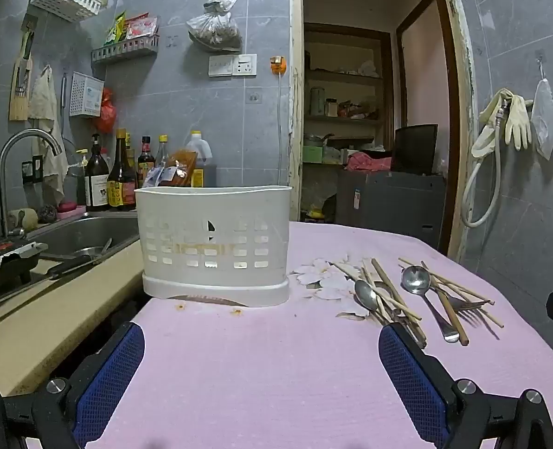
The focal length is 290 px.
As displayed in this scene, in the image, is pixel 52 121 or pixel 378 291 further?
pixel 52 121

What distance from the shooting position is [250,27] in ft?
2.860

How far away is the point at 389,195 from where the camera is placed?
136.4 centimetres

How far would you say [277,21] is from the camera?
865mm

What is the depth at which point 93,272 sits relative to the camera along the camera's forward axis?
35.5 cm

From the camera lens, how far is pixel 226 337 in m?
0.247

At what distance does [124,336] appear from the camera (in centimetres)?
8.7

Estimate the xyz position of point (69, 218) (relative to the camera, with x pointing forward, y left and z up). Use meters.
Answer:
(0.706, 0.631, 0.029)

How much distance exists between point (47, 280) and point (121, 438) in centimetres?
30.9

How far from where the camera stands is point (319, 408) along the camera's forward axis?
16.3 cm

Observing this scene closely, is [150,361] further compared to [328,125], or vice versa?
[328,125]

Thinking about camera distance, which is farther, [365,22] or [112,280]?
[365,22]

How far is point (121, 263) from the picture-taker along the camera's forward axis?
0.398 meters

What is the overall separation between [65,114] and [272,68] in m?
0.741

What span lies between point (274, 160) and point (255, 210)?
2.369 feet

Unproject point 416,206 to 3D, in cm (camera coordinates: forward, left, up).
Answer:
(138.0, -74.0, 10.3)

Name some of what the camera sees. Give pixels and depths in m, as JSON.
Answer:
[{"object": "sink", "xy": [86, 233], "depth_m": 0.737}, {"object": "counter", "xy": [25, 335], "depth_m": 0.184}, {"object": "white slotted utensil holder", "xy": [213, 245], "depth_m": 0.301}, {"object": "pink-covered table", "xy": [257, 395], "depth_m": 0.174}]

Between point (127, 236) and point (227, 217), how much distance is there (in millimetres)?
618
